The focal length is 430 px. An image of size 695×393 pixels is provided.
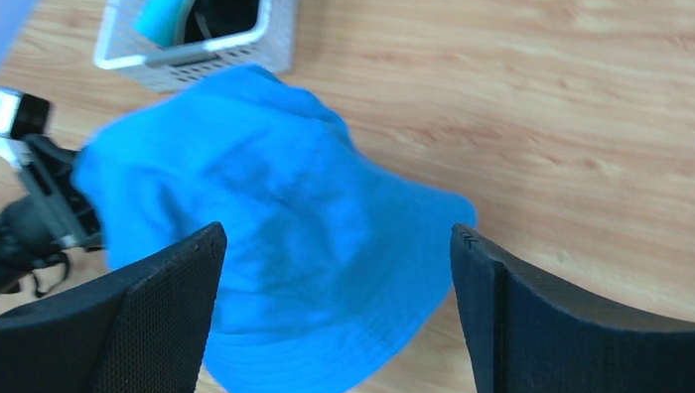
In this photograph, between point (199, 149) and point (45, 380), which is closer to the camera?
point (45, 380)

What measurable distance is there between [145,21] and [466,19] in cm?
33.0

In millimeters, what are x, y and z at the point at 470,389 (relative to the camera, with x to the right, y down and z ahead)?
(99, 155, 346)

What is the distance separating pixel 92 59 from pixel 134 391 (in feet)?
2.13

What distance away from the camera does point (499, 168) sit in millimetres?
388

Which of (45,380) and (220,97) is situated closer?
(45,380)

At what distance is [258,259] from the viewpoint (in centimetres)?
19.6

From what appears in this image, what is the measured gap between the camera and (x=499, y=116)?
1.316 feet

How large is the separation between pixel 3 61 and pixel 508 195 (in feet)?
2.55

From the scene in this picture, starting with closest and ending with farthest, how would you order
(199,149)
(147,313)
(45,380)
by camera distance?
1. (45,380)
2. (147,313)
3. (199,149)

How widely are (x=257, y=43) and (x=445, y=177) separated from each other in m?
0.23

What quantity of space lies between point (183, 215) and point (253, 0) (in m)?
0.36

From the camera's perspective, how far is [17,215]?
0.36 metres

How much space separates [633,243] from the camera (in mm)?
338

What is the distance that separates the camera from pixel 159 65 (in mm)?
455

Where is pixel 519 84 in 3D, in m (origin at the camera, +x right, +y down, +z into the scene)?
(0.167, -0.108, 0.404)

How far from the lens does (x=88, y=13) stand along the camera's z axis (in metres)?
0.64

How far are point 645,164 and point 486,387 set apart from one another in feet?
1.09

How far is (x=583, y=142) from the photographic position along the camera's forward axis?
371 millimetres

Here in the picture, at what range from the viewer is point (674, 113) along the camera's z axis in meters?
0.35

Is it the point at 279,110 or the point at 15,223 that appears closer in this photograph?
the point at 279,110

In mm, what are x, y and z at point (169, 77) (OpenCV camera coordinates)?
(-211, -141, 501)

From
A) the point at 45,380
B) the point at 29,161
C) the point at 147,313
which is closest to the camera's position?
the point at 45,380
